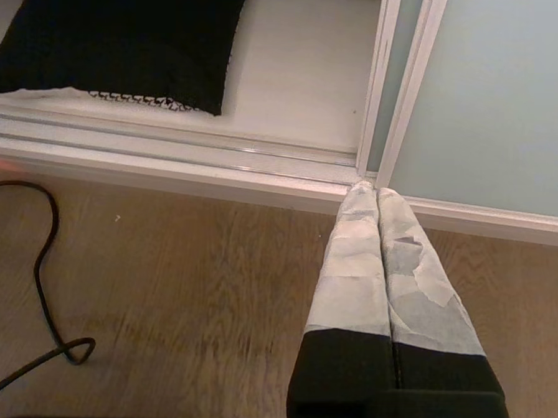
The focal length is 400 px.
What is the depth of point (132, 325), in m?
0.679
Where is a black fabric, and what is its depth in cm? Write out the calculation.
Location: (139, 45)
Edges: (6, 33), (229, 54)
Size in pixels = sqrt((229 - 6)^2 + (54 - 33)^2) = 224 px
True size ≈ 40.5 cm
Depth = focal length * true size / size in pixels = 400 * 40.5 / 224 = 72.3 cm
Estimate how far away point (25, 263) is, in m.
0.709
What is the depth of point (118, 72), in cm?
69.3
